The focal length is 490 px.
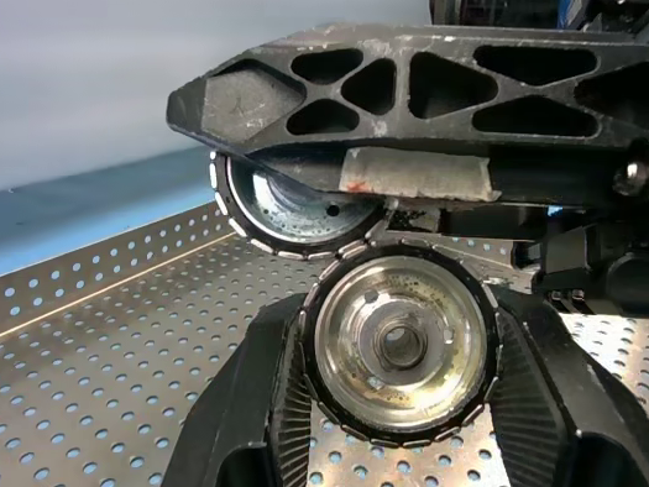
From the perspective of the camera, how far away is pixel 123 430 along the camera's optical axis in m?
0.26

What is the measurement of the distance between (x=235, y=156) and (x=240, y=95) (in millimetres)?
10

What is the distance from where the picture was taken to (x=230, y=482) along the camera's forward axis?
0.204 feet

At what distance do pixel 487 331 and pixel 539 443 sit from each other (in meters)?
0.02

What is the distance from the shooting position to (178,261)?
41.7cm

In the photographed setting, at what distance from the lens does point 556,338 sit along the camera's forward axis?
73 millimetres

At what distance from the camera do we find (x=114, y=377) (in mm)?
292

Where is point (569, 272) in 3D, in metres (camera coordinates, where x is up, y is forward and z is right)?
(-0.006, 0.101, 0.052)

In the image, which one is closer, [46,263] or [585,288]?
[585,288]

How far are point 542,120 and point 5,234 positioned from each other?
0.52m

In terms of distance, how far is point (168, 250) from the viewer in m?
0.42

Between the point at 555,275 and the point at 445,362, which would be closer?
the point at 445,362

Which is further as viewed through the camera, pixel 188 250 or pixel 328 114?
pixel 188 250

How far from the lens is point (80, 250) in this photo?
1.229 feet

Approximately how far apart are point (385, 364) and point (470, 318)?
0.02 metres

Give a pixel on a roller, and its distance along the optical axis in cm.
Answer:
(397, 309), 8.6 cm

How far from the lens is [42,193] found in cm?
53.6

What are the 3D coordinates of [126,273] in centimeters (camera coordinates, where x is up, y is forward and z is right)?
(-2.4, 39.4, -15.8)
